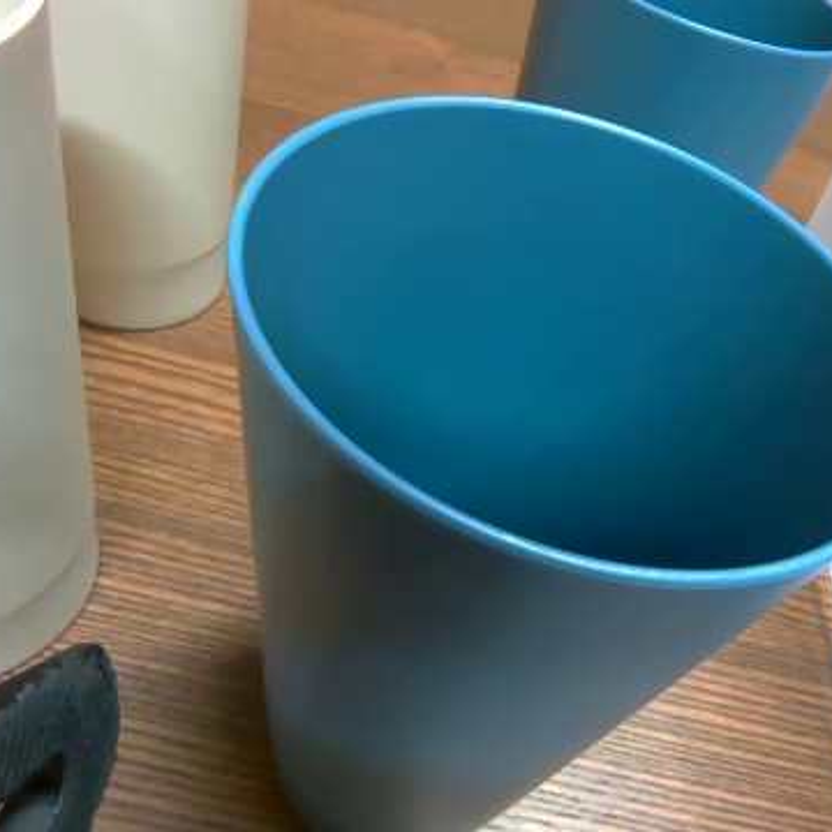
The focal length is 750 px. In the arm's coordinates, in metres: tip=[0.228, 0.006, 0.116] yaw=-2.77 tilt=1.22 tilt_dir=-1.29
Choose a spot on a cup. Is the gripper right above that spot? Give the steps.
Cup: pixel (535, 440)
Where the gripper would land: (483, 684)
Error right in the image ≈ 0.018 m
Error up in the image ≈ 0.070 m
Image right, in the arm's axes = (cos(yaw), sin(yaw)) = (cos(-2.77), sin(-2.77)) = (-0.932, -0.363)
Image up, in the arm's axes = (-sin(yaw), cos(yaw)) = (0.363, -0.932)
Move = error right * image right + error up * image up = 0.018 * (-0.932, -0.363) + 0.070 * (0.363, -0.932) = (0.009, -0.072) m
Goal = tip + move = (0.228, 0.006) + (0.009, -0.072) = (0.237, -0.066) m
Distance to move = sqrt(0.009^2 + (-0.072)^2) = 0.073 m
Lined up (within 0.02 m)? 0.073 >= 0.02, so no
